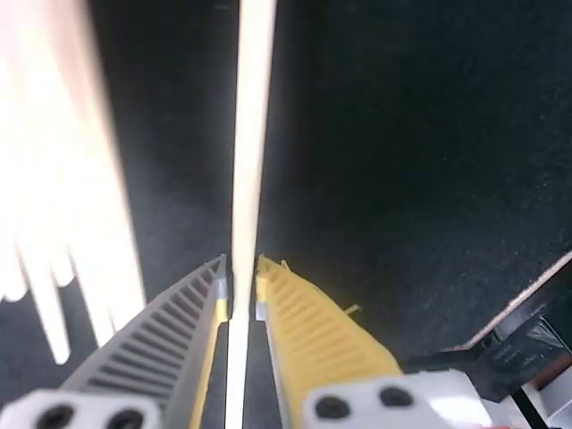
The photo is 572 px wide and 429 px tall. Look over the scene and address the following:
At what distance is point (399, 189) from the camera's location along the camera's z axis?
0.140 metres

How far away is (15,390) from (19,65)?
151mm

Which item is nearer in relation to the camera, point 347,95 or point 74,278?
point 347,95

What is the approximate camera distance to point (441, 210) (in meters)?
0.144

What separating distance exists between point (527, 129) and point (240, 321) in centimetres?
11.2

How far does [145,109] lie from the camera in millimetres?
121

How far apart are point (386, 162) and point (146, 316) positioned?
8.7cm

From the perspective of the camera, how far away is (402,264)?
0.515 ft

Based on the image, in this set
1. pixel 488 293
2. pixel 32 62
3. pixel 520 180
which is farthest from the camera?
pixel 488 293

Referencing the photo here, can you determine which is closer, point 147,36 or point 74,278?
point 147,36

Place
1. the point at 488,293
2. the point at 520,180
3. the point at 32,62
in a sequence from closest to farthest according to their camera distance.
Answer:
the point at 32,62
the point at 520,180
the point at 488,293

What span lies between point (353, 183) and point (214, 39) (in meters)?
0.063

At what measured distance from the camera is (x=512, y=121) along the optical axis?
0.128 metres

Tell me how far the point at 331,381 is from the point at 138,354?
0.041 meters

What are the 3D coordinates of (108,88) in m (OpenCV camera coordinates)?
(-0.047, -0.034, 0.116)

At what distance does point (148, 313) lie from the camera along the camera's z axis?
0.099m

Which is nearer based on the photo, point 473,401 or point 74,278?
point 74,278

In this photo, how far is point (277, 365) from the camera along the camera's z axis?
92 mm

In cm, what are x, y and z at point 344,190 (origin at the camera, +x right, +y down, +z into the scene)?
(2.4, -0.6, 13.9)

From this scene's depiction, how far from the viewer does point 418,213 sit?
14.5 cm

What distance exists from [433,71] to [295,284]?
0.242 feet

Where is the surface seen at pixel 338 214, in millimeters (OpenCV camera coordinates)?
(22, 2, 144)

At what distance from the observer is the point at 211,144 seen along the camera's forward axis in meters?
0.128
